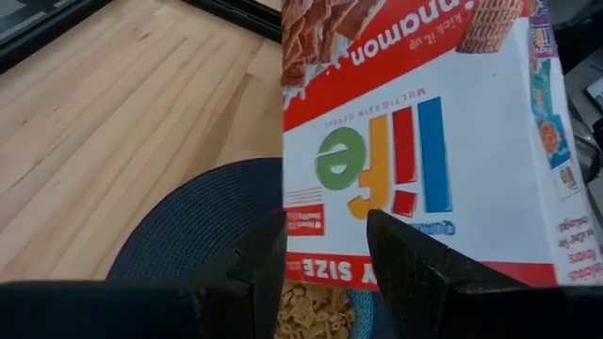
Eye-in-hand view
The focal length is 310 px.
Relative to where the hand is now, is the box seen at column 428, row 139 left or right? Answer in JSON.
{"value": "right"}
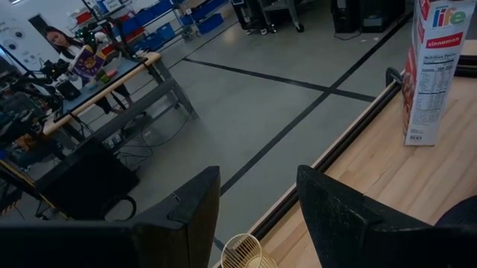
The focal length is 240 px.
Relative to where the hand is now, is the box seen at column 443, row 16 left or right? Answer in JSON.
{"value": "right"}
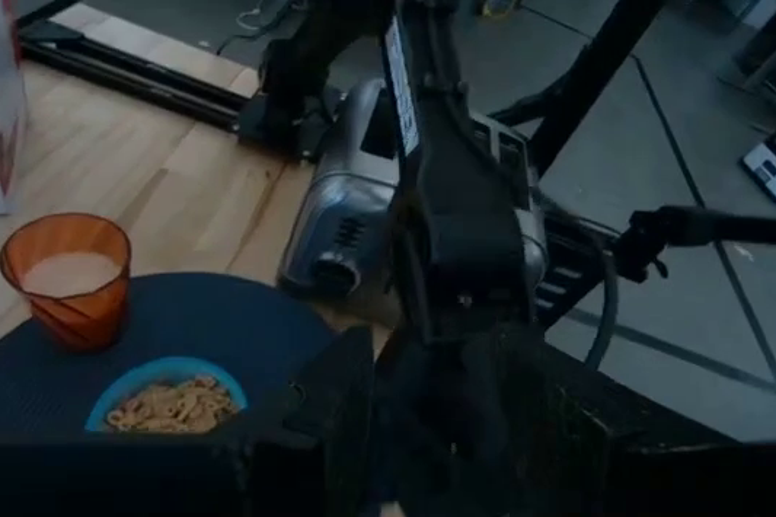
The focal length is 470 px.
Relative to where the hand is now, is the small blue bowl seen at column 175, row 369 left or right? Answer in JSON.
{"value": "left"}
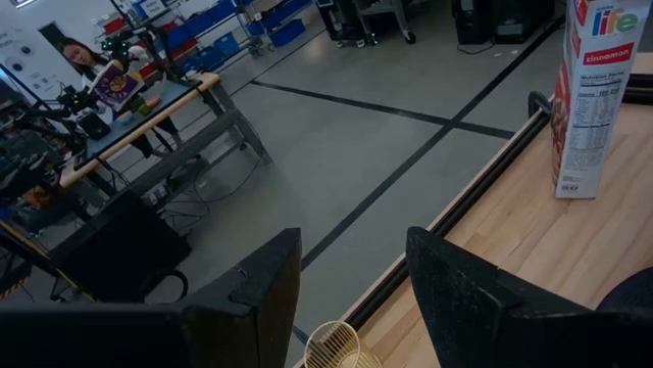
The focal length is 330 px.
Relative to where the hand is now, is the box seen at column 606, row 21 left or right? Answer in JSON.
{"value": "right"}
